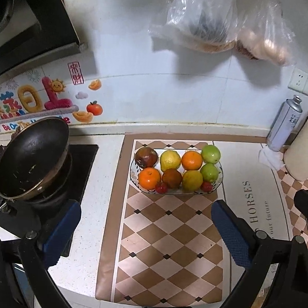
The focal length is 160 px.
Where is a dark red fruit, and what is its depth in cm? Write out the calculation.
Position in the image: (146, 157)
Endpoints: (139, 166), (152, 148)
Span in the image = sqrt((152 - 139)**2 + (166 - 148)**2) = 22 px
True span ~ 6.3 cm
Distance from the camera = focal length * true span / span in the image = 160 * 6.3 / 22 = 45.8 cm
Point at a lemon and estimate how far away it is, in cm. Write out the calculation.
Position in the image: (170, 160)
Endpoints: (160, 161), (180, 158)
Span in the image = sqrt((180 - 160)**2 + (161 - 158)**2) = 20 px
True span ~ 6.0 cm
Distance from the camera = focal length * true span / span in the image = 160 * 6.0 / 20 = 48.0 cm
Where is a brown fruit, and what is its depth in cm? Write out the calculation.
Position in the image: (172, 178)
Endpoints: (168, 188), (175, 169)
Span in the image = sqrt((175 - 168)**2 + (188 - 169)**2) = 20 px
True span ~ 5.3 cm
Distance from the camera = focal length * true span / span in the image = 160 * 5.3 / 20 = 42.4 cm
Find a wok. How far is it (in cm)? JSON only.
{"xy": [32, 157], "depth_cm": 47.5}
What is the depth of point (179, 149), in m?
0.505
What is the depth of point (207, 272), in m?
0.286
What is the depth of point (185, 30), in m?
0.218
